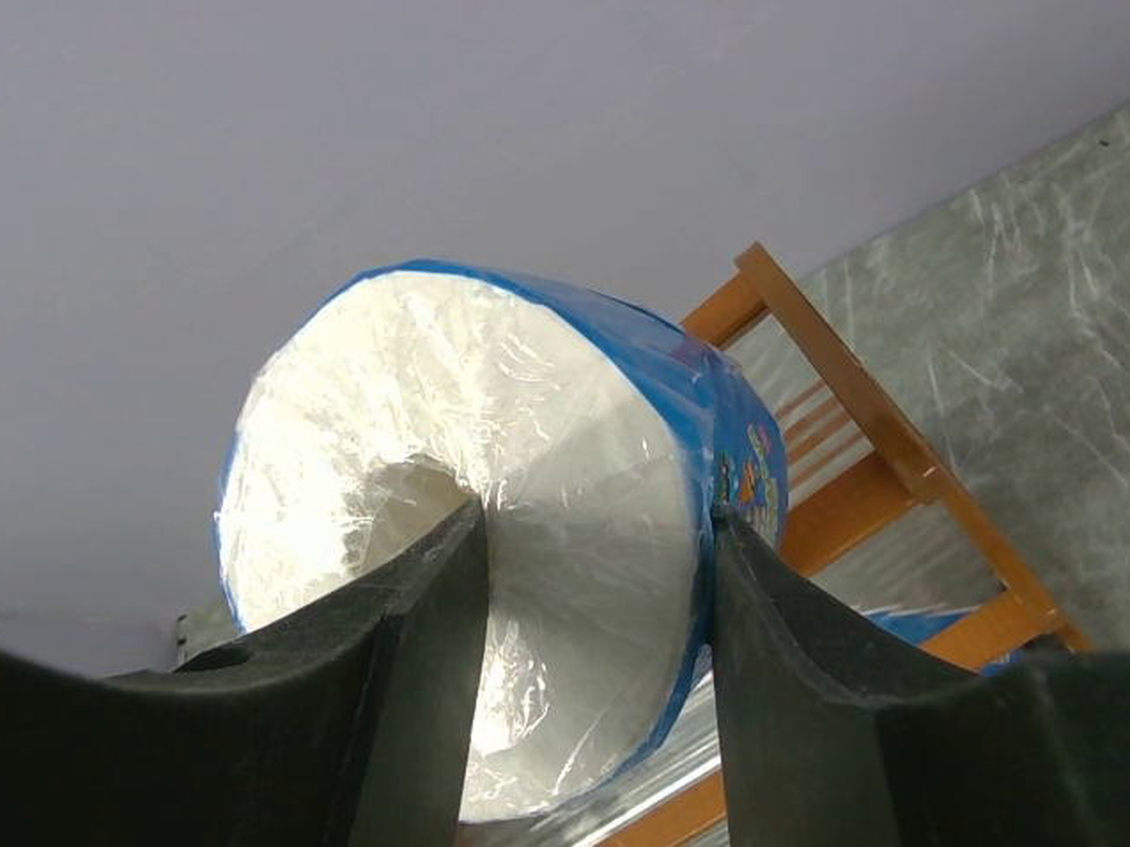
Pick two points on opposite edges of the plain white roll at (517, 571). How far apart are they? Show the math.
True size ~ 10.3 cm
Opposite edges: (271, 358), (668, 701)
Size in the image = sqrt((668 - 271)**2 + (701 - 358)**2) = 525 px
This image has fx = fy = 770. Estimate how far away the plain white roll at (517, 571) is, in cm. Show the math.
Distance from the camera = focal length * true size / size in the image = 770 * 10.3 / 525 = 15.1 cm
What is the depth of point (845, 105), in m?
0.454
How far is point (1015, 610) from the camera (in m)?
0.325
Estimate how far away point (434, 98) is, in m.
0.386
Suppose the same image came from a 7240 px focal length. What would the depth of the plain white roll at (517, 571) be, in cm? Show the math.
Distance from the camera = focal length * true size / size in the image = 7240 * 10.3 / 525 = 142.0 cm
